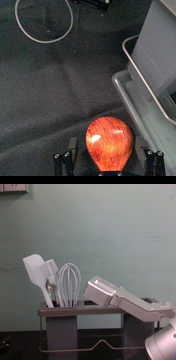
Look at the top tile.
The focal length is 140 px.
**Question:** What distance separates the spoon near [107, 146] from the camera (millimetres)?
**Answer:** 174 millimetres.

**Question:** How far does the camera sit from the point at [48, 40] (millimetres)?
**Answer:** It's roughly 288 millimetres from the lens.

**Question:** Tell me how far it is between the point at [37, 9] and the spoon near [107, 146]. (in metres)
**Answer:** I get 0.318 metres.

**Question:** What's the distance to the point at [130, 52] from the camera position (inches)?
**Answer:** 10.2 inches or so.

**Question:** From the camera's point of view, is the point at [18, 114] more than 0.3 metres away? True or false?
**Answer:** false

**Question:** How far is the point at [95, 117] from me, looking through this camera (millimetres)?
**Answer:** Depth: 219 millimetres.

